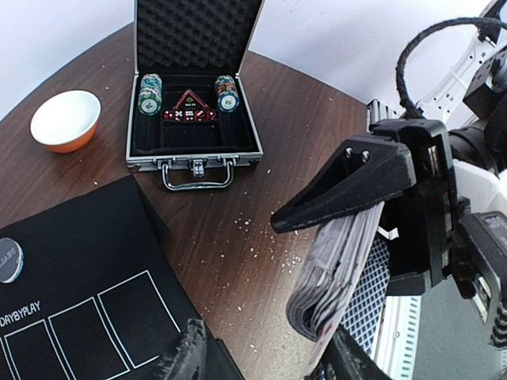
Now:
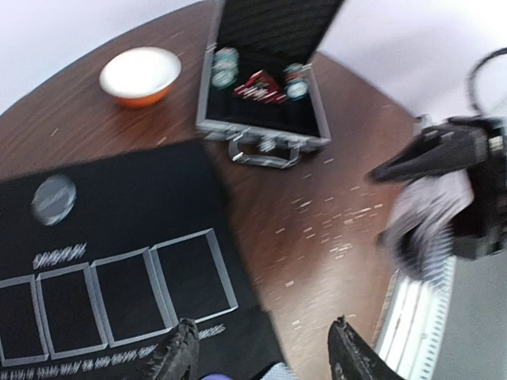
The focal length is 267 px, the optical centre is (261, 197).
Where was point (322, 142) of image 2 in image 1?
[255, 156]
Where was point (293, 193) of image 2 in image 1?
[233, 214]
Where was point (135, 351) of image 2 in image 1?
out of view
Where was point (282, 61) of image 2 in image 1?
[211, 74]
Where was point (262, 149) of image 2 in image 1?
[195, 173]
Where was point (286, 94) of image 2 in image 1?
[218, 108]
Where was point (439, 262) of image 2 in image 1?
moved
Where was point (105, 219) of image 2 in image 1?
[53, 272]
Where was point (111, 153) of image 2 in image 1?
[50, 203]
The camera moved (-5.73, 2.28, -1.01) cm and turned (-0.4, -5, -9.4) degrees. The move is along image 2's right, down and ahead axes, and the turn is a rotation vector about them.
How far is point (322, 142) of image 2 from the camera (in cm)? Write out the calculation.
In image 1: (255, 156)
Lens distortion: small
With the camera's turn undone = (255, 156) rotated by (0.4, 5, 9.4) degrees = (285, 155)
Disparity in x = 285 - 322 = -37 px
Pixels from centre = 285 - 261 = 24 px
Depth = (focal length * move right - pixels from centre * move ahead) / disparity = (267 * (-5.73) - 24 * (-1.01)) / (-37) = (-1529.91 - (-24.24)) / (-37) = -1505.67 / (-37) = 40.7 cm
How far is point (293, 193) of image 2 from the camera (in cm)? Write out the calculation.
In image 1: (233, 214)
Lens distortion: small
With the camera's turn undone = (233, 214) rotated by (0.4, 5, 9.4) degrees = (254, 209)
Disparity in x = 254 - 293 = -39 px
Pixels from centre = 254 - 261 = -7 px
Depth = (focal length * move right - pixels from centre * move ahead) / disparity = (267 * (-5.73) - (-7) * (-1.01)) / (-39) = (-1529.91 - 7.07) / (-39) = -1536.98 / (-39) = 39.4 cm
